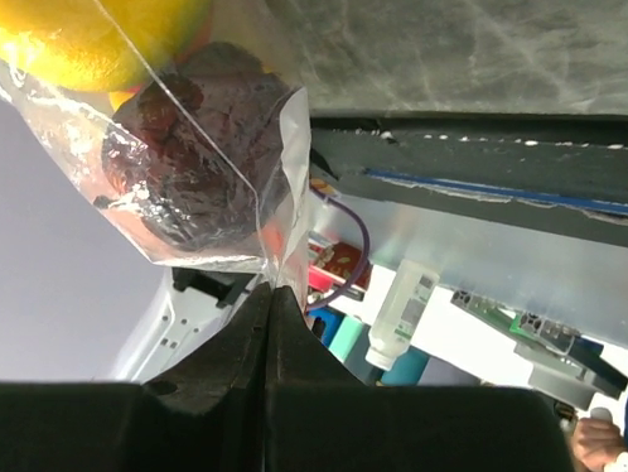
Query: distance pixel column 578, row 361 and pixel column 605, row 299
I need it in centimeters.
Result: approximately 44.2 cm
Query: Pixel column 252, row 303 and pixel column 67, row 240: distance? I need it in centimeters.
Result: approximately 64.3 cm
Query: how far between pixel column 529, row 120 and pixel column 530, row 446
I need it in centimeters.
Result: approximately 22.5 cm
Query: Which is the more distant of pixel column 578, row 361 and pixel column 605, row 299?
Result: pixel column 578, row 361
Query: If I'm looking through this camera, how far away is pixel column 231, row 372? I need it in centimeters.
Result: approximately 8.1 cm
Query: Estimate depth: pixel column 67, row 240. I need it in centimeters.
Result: approximately 67.4 cm
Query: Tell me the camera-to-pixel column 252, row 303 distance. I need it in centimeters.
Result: approximately 12.3 cm
